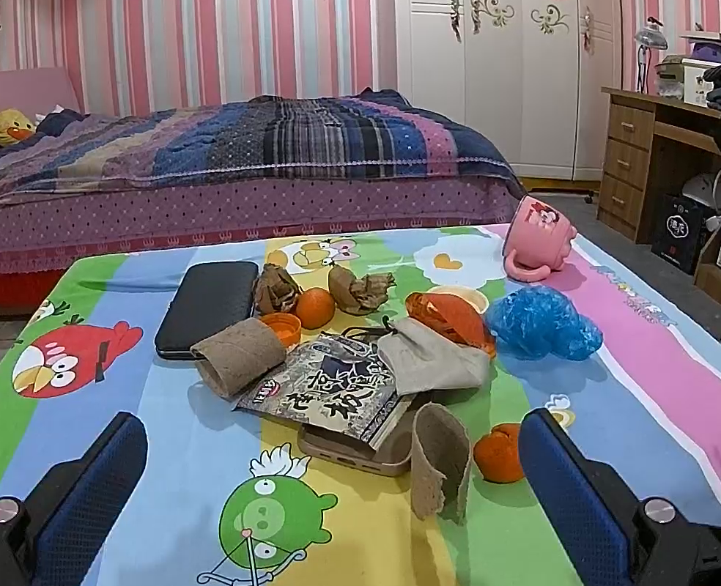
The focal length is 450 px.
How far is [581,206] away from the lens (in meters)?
2.438

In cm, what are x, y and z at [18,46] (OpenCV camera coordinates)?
(-210.3, -155.5, 190.5)

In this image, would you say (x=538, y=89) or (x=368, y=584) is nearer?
(x=368, y=584)

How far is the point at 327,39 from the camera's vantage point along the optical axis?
8.905ft

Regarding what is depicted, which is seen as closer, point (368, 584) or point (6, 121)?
point (368, 584)

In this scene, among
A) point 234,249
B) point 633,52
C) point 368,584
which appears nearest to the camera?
point 368,584

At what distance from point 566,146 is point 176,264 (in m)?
2.765

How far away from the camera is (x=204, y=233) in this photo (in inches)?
46.59

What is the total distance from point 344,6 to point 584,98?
66.46 inches

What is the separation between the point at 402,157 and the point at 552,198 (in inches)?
69.71

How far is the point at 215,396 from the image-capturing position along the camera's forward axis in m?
0.318

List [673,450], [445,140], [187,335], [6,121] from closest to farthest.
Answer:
[673,450], [187,335], [445,140], [6,121]

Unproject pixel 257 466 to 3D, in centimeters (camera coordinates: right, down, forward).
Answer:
(-6.3, 10.8, 26.1)

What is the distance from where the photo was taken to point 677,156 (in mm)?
1722

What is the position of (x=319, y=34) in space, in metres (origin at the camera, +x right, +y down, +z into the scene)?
(-0.254, -1.740, 2.684)

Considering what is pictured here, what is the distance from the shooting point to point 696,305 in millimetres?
1411

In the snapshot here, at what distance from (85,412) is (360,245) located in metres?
0.361

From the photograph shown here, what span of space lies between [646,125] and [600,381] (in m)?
2.039

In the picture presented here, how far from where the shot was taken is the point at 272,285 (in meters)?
0.407

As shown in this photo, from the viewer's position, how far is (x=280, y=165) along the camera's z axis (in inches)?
45.00

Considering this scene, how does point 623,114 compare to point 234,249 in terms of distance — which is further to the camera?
point 623,114

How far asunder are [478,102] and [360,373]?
8.288 feet

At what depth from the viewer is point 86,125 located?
86.92 inches
